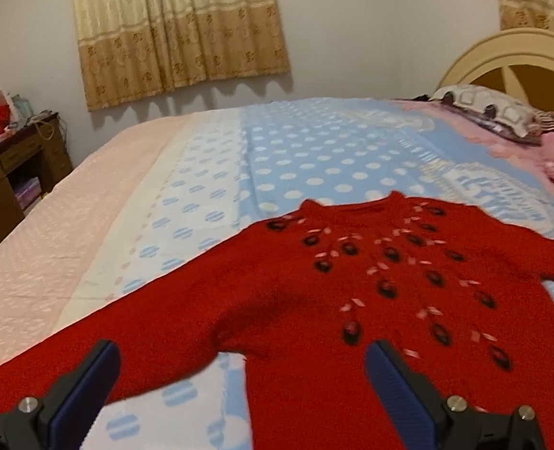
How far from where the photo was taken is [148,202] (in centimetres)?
49.3

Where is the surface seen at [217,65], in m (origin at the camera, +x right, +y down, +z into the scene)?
(-0.366, -1.106, 1.770)

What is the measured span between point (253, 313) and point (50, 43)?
100.46 inches

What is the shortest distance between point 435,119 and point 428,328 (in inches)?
38.45

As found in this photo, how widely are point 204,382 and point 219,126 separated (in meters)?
0.804

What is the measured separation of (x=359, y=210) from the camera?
416mm

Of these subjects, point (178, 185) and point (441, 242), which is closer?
point (441, 242)

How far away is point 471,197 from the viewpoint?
450mm

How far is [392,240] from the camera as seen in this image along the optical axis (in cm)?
35.1

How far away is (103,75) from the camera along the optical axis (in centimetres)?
164.8

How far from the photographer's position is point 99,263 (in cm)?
35.1

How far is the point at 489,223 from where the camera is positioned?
0.367 m

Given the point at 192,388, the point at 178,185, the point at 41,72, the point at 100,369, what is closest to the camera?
the point at 100,369

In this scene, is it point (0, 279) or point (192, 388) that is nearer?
point (192, 388)

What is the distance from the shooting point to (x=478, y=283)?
0.878 ft

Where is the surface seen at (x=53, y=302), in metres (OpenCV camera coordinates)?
(-0.282, 0.092, 0.283)

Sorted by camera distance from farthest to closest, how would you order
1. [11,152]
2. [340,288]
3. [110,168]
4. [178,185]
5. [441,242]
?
[11,152]
[110,168]
[178,185]
[441,242]
[340,288]

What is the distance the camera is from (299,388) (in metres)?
0.193

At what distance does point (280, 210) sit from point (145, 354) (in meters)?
0.278

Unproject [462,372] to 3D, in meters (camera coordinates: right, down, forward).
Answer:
(0.156, 0.112, 0.182)

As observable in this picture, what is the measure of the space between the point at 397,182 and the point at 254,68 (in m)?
1.695

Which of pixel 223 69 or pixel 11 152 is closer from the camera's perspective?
pixel 11 152

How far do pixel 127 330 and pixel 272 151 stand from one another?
0.511m
